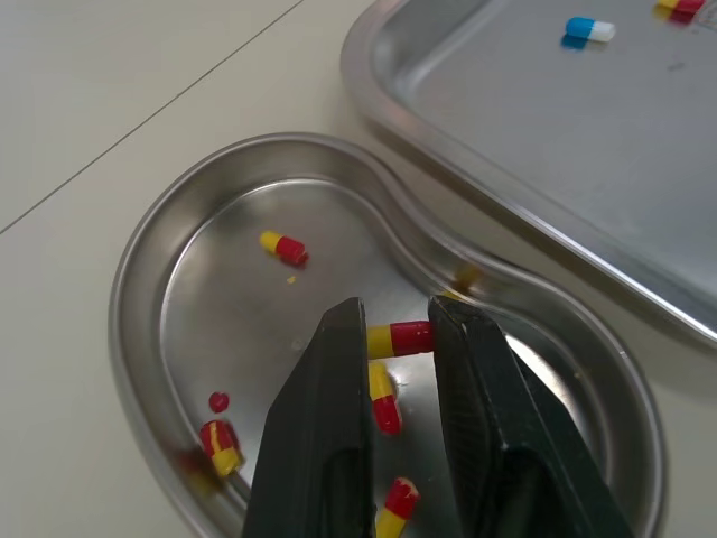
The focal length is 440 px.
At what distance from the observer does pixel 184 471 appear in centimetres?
12.4

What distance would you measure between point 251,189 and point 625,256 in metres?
0.134

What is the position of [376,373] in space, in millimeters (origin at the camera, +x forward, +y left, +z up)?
(140, -5, -33)

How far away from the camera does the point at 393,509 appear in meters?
0.124

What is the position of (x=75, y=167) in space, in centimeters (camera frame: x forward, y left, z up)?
(20.2, 13.2, 4.7)

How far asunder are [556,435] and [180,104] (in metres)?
0.214

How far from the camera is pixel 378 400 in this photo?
0.444 ft

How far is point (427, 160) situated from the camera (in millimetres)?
157

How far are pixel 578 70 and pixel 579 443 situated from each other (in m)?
0.182

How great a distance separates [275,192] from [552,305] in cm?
11.1

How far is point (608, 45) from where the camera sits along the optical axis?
0.195 m

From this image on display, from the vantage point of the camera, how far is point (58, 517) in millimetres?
138

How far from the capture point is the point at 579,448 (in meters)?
0.060

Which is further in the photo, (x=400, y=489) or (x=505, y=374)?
(x=400, y=489)

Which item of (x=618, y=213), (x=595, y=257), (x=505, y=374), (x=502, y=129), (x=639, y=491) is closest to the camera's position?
(x=505, y=374)

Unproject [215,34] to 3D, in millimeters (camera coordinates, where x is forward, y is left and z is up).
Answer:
(230, 77, 124)

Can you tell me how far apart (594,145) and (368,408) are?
15.7 cm

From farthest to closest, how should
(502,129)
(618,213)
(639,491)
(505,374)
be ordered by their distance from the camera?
(502,129) → (618,213) → (639,491) → (505,374)

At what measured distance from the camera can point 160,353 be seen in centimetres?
15.4

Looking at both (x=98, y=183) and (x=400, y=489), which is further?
(x=98, y=183)

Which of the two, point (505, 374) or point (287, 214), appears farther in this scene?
point (287, 214)

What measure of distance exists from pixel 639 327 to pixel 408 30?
0.488 ft

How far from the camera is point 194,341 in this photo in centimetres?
15.7
